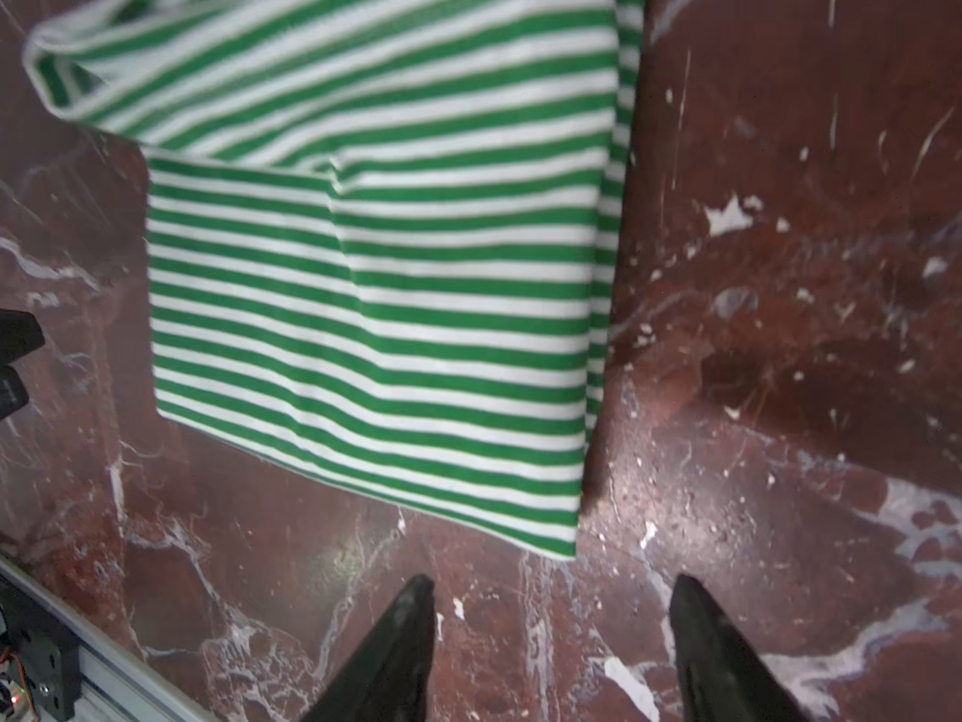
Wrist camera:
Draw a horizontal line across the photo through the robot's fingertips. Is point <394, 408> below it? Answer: no
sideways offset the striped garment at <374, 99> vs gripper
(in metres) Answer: left: 0.052 metres
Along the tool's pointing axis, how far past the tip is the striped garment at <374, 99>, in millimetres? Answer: 96 millimetres
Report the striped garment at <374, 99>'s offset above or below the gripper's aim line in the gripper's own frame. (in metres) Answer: up: 0.086 metres
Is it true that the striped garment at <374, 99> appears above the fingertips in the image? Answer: yes
